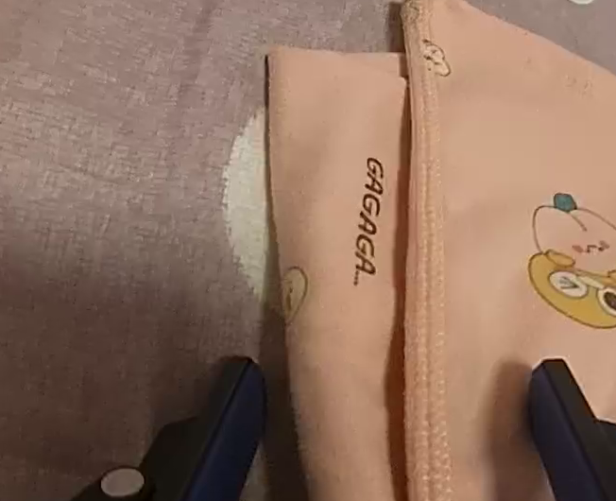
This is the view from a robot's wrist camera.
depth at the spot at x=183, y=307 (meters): 0.12
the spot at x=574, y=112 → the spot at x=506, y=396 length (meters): 0.10
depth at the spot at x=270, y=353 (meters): 0.13
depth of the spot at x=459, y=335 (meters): 0.12
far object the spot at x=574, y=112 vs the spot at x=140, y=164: spot at x=574, y=112
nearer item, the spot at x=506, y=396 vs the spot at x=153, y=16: spot at x=506, y=396
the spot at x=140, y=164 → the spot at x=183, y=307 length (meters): 0.03
